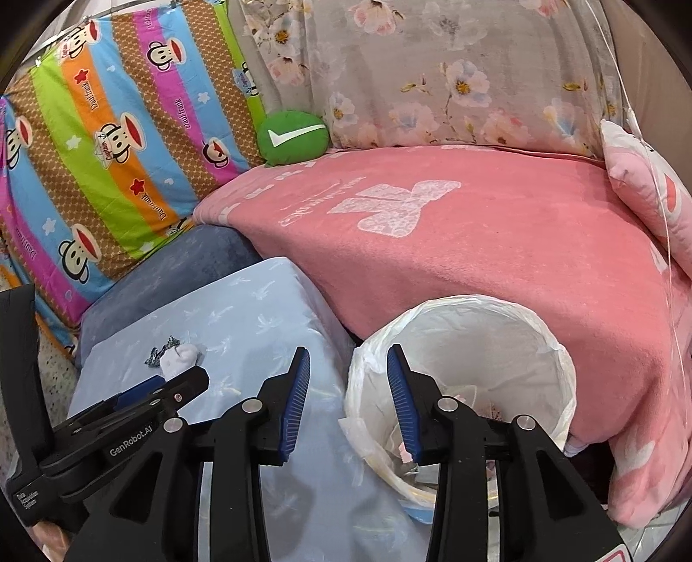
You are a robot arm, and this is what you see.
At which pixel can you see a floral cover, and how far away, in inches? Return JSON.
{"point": [433, 74], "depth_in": 25.4}
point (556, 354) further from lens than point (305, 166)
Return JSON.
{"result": false}
